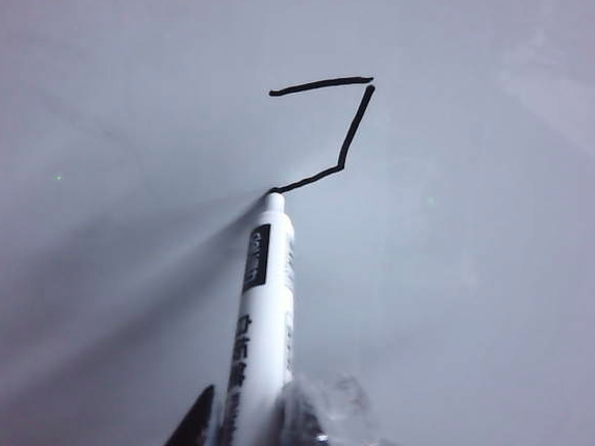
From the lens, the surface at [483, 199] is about 0.169 m away.
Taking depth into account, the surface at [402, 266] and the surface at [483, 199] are 0.040 m apart.
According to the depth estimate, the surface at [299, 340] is 0.203 m from the camera.
